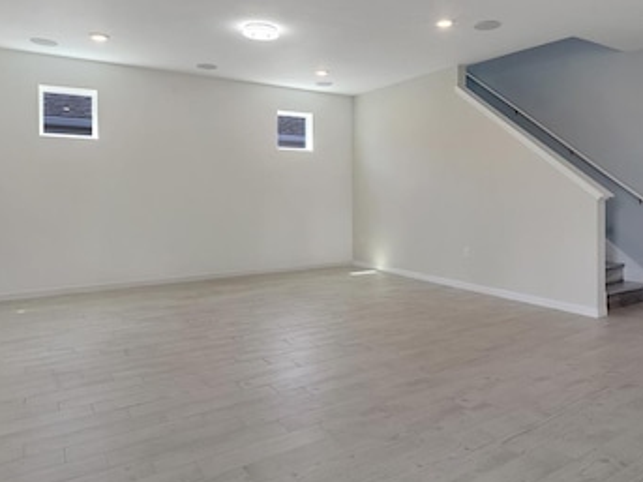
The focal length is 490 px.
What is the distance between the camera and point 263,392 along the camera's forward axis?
3.20 m

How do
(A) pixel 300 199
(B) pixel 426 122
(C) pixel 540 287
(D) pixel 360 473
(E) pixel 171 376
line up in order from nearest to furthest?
(D) pixel 360 473 < (E) pixel 171 376 < (C) pixel 540 287 < (B) pixel 426 122 < (A) pixel 300 199

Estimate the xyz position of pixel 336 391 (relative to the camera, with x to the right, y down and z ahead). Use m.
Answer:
(0.11, 0.90, 3.18)

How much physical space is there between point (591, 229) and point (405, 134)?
312 centimetres

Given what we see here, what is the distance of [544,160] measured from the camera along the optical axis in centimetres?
506

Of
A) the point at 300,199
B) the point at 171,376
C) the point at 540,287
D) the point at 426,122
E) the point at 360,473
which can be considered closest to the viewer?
the point at 360,473

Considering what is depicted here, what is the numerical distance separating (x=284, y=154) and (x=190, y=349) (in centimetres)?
418

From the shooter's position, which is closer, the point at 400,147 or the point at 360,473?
the point at 360,473

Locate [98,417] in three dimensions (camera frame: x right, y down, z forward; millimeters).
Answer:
(-1197, 939, 2971)

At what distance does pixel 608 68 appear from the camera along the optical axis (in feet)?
17.7

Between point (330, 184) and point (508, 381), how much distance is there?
5321 mm

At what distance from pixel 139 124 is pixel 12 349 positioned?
129 inches

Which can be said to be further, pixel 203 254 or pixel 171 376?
pixel 203 254

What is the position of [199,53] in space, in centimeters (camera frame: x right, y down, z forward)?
(-138, -219, 567)

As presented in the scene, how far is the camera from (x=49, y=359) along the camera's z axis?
3984mm

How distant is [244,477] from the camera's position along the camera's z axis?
2300mm

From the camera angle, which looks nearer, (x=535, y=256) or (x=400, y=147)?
(x=535, y=256)

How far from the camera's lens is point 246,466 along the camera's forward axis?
94.2 inches

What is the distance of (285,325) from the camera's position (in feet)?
15.5

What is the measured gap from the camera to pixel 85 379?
3540 millimetres

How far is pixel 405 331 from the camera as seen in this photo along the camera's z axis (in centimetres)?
442

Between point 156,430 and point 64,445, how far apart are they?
16.3 inches

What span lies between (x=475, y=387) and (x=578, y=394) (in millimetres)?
606
